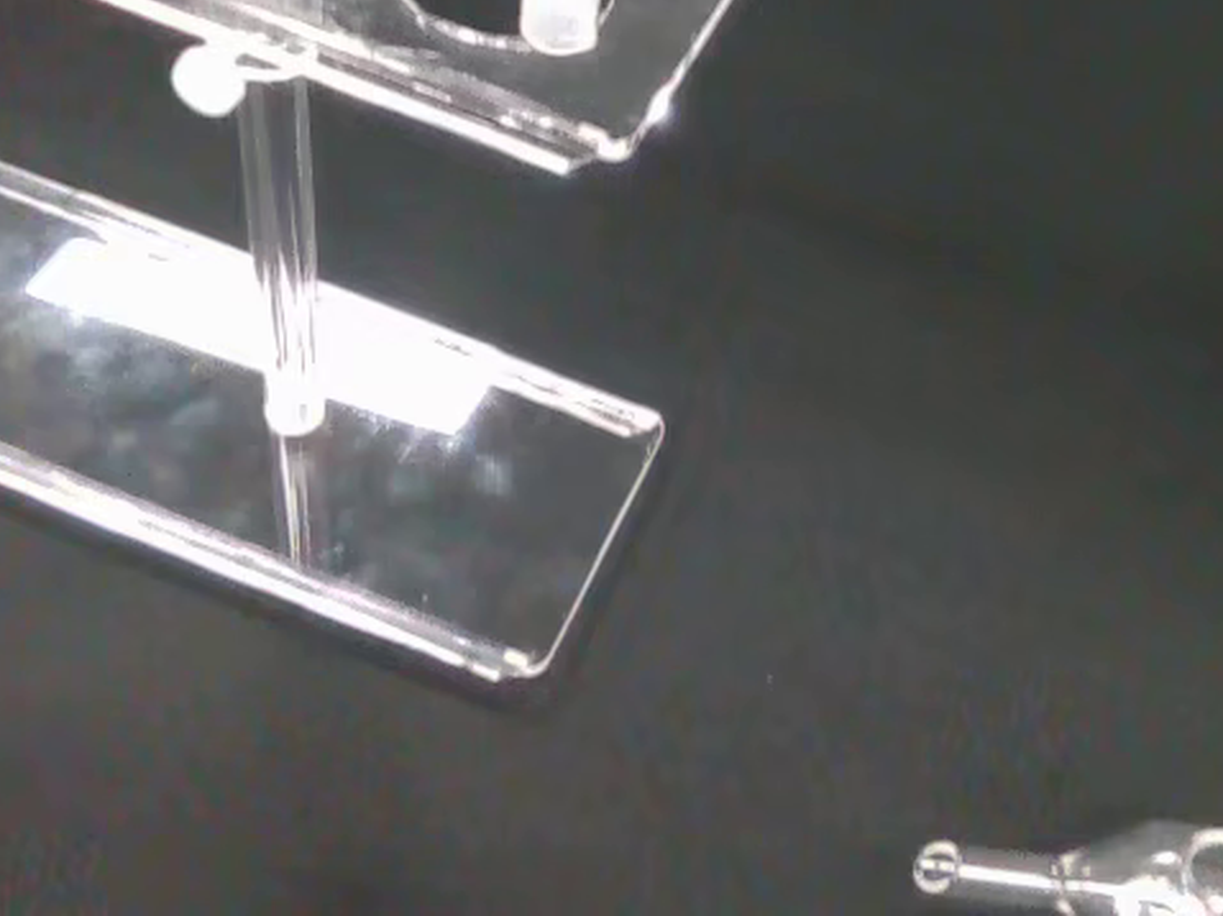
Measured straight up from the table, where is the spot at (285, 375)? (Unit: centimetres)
Measured up from the table, the spot at (285, 375) is at 2.9 cm.
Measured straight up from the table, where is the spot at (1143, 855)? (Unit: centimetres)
The spot at (1143, 855) is 2.1 cm above the table.
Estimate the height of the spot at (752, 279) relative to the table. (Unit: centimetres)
Measured up from the table, the spot at (752, 279) is at 0.0 cm.
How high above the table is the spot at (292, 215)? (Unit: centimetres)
Relative to the table, the height of the spot at (292, 215) is 9.1 cm.
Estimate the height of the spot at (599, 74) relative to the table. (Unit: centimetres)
The spot at (599, 74) is 18.5 cm above the table.
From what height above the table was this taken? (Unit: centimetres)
The camera is 38.8 cm above the table.
